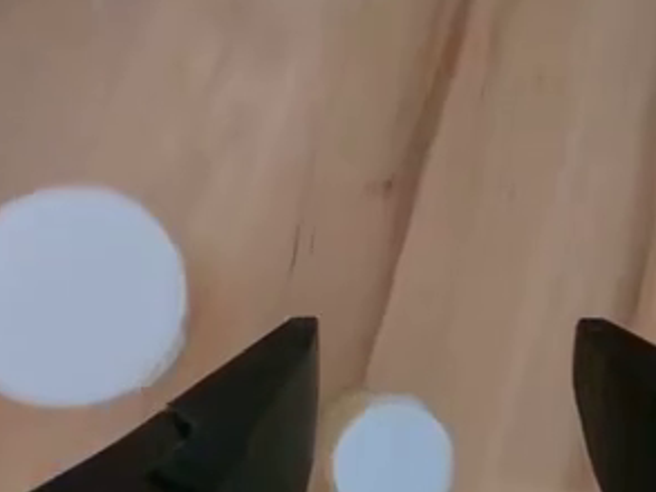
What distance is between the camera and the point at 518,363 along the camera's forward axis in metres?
0.221

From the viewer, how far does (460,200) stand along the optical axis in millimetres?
224

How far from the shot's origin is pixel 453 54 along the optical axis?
0.751 ft

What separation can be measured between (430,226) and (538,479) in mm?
83

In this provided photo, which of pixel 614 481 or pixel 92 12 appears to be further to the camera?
pixel 92 12

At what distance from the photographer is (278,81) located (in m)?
0.224

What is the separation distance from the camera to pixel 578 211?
0.743ft

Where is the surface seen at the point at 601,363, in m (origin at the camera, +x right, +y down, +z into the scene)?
(0.035, 0.015, 0.092)

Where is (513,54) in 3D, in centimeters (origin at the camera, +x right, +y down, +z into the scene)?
(6.1, -6.2, 23.0)

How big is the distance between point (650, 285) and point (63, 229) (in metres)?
0.174

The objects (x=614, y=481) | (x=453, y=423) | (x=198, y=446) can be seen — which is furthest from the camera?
(x=453, y=423)

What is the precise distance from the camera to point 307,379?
0.093 meters

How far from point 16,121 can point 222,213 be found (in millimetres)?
65

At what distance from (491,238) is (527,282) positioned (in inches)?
0.70

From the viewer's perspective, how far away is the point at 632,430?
0.277 feet

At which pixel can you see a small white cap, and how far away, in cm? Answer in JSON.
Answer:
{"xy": [392, 464], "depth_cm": 15.4}

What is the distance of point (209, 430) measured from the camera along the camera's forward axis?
71 mm

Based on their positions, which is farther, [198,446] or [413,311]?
[413,311]
